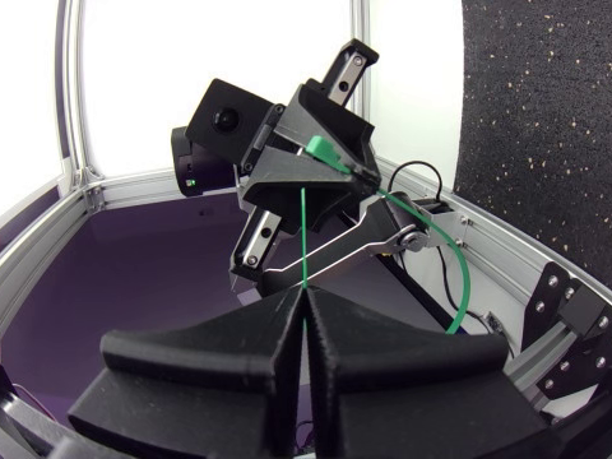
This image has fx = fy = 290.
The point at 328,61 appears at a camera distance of 65.6 centimetres.
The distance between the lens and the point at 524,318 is 28.8 centimetres.
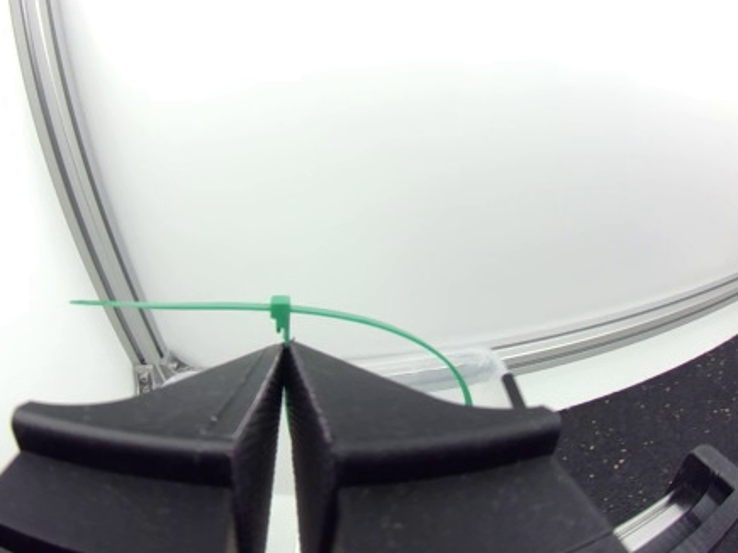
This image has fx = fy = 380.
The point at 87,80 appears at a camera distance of 28.2 centimetres.
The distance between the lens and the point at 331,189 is 38.4 centimetres.
